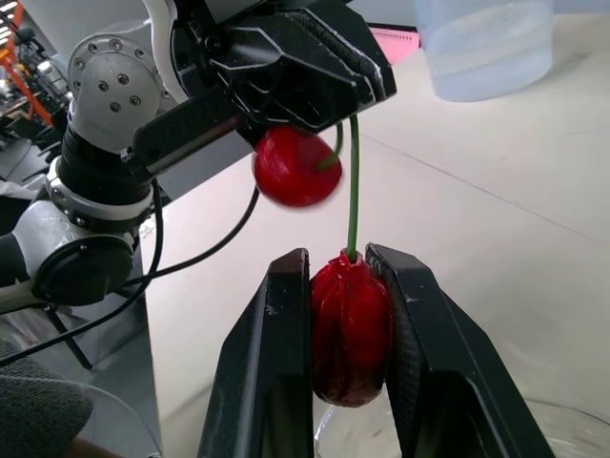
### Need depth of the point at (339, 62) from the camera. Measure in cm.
roughly 6.9 cm

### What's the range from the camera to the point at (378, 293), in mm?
roughly 75 mm

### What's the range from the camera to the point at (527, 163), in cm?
roughly 37.9 cm

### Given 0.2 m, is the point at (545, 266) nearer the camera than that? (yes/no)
no

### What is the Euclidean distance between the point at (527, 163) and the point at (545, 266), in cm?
roughly 13.8 cm

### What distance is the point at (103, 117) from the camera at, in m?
roughly 0.208 m

